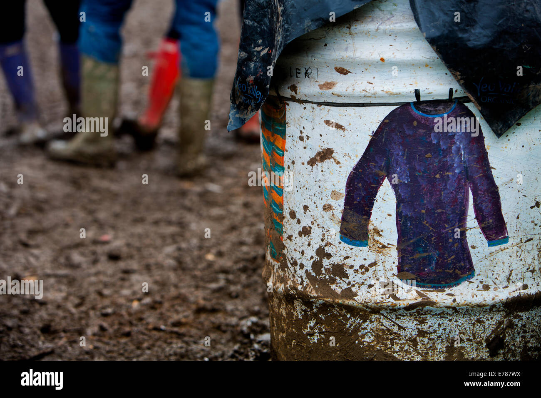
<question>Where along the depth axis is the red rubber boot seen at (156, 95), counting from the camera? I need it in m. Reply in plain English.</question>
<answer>Along the camera's viewing axis, the red rubber boot seen at (156, 95) is 2.741 meters out.</answer>
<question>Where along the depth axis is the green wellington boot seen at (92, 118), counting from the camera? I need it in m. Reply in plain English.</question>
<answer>Along the camera's viewing axis, the green wellington boot seen at (92, 118) is 2.539 meters out.</answer>
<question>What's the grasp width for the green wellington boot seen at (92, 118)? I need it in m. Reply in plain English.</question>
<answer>The span of the green wellington boot seen at (92, 118) from edge to edge is 0.107 meters.</answer>
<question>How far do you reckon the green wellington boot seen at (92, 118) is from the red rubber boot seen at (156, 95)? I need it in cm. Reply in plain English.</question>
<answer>The actual distance between the green wellington boot seen at (92, 118) and the red rubber boot seen at (156, 95) is close to 27.6 centimeters.</answer>
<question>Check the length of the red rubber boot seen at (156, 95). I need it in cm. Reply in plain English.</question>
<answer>The real-world length of the red rubber boot seen at (156, 95) comes to approximately 37.3 centimeters.</answer>
